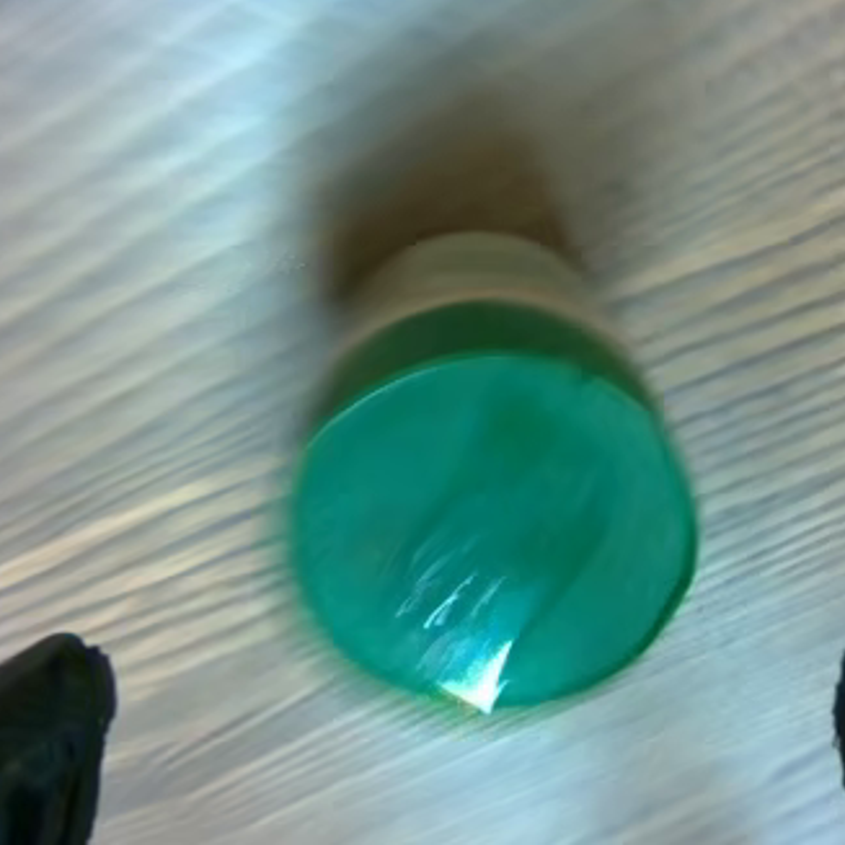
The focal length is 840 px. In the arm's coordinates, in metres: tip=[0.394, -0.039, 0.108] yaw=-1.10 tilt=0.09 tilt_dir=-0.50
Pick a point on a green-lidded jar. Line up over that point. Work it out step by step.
Green-lidded jar: at (494, 505)
Spot straight below the gripper: (474, 521)
Offset right in the image ≈ 0.004 m
Offset up in the image ≈ 0.003 m
Image right, in the arm's axes = (cos(yaw), sin(yaw)) = (cos(-1.10), sin(-1.10)) = (0.454, -0.891)
Image up, in the arm's axes = (-sin(yaw), cos(yaw)) = (0.891, 0.454)
Move = offset right * image right + offset up * image up = 0.004 * (0.454, -0.891) + 0.003 * (0.891, 0.454) = (0.004, -0.002) m
Target = tip + move = (0.394, -0.039) + (0.004, -0.002) = (0.398, -0.041) m
Distance to move = sqrt(0.004^2 + (-0.002)^2) = 0.004 m
Lined up to begin with (within 0.02 m)? 0.004 < 0.02, so yes
